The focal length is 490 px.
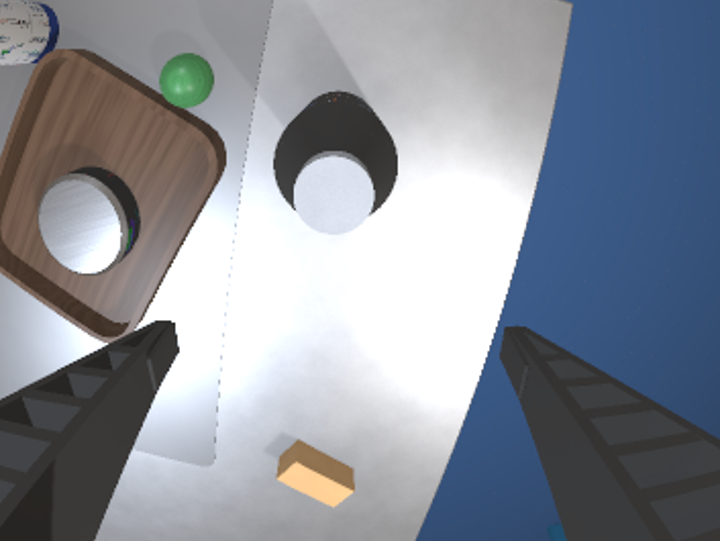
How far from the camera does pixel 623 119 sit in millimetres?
1253

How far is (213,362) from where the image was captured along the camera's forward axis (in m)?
0.428

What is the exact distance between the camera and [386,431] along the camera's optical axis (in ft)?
1.542

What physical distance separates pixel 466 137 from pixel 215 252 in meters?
0.219

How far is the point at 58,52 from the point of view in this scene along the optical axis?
0.286m

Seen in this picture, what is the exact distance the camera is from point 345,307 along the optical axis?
1.351ft

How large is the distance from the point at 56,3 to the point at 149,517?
57.9 centimetres

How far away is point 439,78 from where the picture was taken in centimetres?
33.9

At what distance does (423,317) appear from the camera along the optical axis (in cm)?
41.8

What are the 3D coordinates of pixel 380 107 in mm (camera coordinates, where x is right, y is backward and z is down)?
(16, -347, -121)

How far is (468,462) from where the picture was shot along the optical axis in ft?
5.748

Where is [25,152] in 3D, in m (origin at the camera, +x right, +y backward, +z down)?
(-0.286, -0.340, -0.098)
